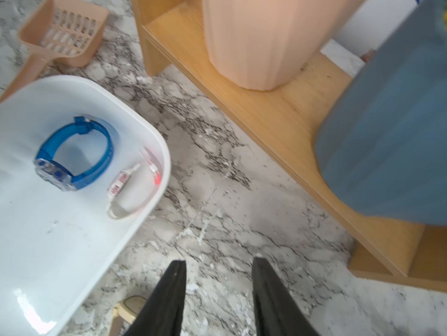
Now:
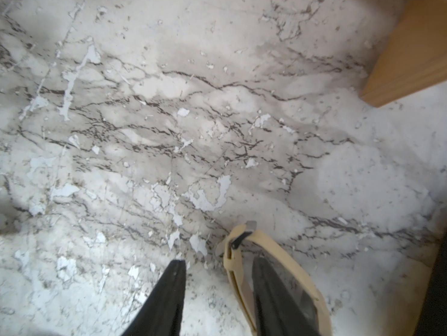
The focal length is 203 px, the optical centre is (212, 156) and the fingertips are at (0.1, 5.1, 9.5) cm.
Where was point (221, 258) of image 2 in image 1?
out of view
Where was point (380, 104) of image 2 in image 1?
[357, 276]
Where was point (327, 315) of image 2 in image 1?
out of view
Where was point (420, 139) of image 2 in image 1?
[378, 301]
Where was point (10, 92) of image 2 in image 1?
[174, 222]
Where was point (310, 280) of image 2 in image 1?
out of view
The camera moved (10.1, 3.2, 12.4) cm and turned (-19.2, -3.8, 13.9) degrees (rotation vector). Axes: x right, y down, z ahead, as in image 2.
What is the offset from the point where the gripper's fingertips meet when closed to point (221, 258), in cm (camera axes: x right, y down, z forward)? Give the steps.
In image 1: out of view, so can't triangulate
Depth by eye ≈ 12.0 cm
Right of the camera ≈ 0.5 cm
Down from the camera ≈ 5.6 cm
From the fingertips = (right, down, depth) - fingertips = (0.5, 5.6, 12.0) - (0.1, 5.1, 9.5) = (0.4, 0.5, 2.5) cm
Between the fingers? no
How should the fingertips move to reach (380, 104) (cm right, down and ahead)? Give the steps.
In image 1: (357, 276)
Lens distortion: small, but non-square pixels can throw off triangulation
Depth by eye ≈ 12.2 cm
Right of the camera ≈ 10.1 cm
Down from the camera ≈ -2.9 cm
From the fingertips = (right, down, depth) - fingertips = (10.1, -2.9, 12.2) - (0.1, 5.1, 9.5) = (10.0, -8.0, 2.7) cm
Between the fingers? no
